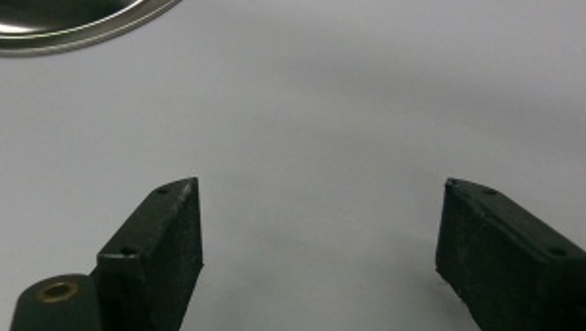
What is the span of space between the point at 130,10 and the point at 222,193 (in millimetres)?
93

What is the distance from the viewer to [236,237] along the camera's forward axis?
117 millimetres

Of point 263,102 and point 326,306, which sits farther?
point 263,102

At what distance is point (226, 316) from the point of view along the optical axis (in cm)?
10.6

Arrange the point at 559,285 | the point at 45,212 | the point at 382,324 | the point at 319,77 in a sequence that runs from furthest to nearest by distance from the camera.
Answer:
the point at 319,77 > the point at 45,212 > the point at 382,324 > the point at 559,285

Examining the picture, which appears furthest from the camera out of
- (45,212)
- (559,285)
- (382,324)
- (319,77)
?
(319,77)

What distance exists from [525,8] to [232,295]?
14.9cm

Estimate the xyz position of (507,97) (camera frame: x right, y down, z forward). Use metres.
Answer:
(0.071, -0.022, 0.140)

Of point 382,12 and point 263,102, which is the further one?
point 382,12

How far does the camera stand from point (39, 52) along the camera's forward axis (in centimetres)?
16.0

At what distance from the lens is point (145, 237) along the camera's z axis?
0.065 meters

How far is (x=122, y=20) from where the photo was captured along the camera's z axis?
165mm

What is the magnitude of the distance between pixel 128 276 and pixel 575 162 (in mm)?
128

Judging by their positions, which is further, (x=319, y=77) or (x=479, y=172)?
(x=319, y=77)

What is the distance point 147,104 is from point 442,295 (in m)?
0.110

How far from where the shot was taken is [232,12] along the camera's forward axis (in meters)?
0.167

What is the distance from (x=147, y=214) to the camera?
0.239 ft

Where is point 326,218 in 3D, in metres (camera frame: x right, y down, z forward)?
(0.010, 0.015, 0.120)

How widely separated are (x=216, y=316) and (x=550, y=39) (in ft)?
0.484

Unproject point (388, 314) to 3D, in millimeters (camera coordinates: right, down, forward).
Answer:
(24, 38, 105)

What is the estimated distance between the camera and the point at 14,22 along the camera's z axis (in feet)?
0.546

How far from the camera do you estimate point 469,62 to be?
0.148m

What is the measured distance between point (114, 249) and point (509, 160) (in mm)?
114
